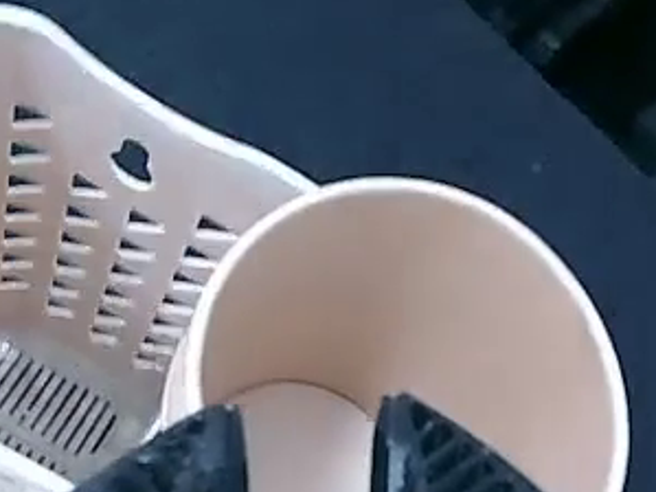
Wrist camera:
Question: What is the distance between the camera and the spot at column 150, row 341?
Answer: Roughly 307 millimeters from the viewpoint.

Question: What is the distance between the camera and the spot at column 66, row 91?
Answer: Roughly 220 millimeters from the viewpoint.

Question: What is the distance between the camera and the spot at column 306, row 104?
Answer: Roughly 391 millimeters from the viewpoint.

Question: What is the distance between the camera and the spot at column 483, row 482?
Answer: Roughly 114 millimeters from the viewpoint.

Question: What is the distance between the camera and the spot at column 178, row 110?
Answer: Roughly 373 millimeters from the viewpoint.

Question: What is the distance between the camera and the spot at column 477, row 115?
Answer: Roughly 415 millimeters from the viewpoint.

